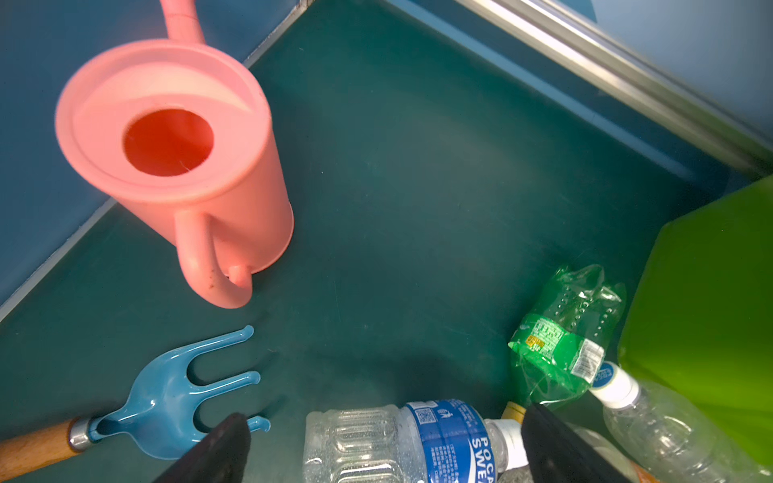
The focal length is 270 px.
**Question:** Swiping on a touchscreen showing this image from the blue hand rake at pixel (175, 401) straight over to the crushed green bottle at pixel (561, 342), would the swipe go left or right?
**Answer:** right

**Question:** For a person standing opposite the camera and facing it, which side of the crushed green bottle at pixel (561, 342) is the blue hand rake at pixel (175, 401) on from their point of view, left or right?
**Answer:** right

